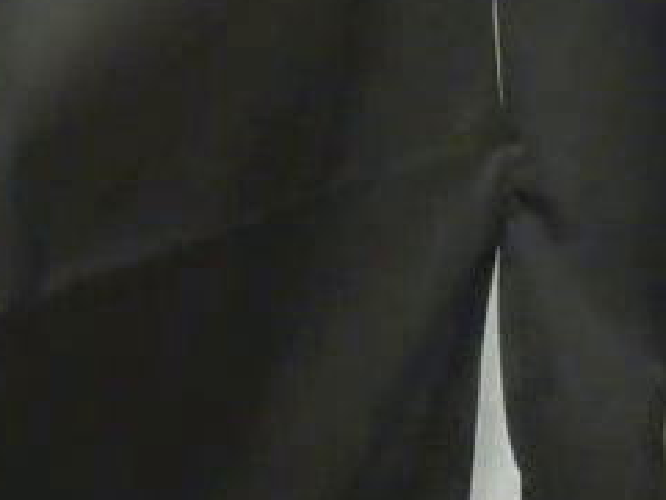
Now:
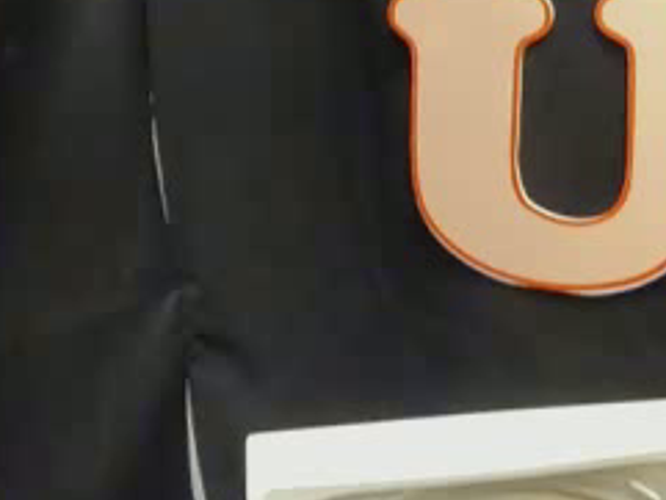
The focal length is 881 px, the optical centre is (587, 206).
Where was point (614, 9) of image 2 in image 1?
out of view
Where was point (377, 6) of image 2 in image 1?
out of view
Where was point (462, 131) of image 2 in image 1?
out of view
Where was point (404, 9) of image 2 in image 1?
out of view
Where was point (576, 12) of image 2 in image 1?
out of view
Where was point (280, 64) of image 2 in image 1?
out of view
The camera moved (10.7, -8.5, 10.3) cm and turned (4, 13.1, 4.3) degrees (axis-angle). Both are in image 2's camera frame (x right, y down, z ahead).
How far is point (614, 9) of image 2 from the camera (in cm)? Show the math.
Same point in image 1: out of view, so can't triangulate
Estimated depth: about 70.6 cm
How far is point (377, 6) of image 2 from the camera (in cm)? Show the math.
Same point in image 1: out of view, so can't triangulate
Estimated depth: about 77.3 cm
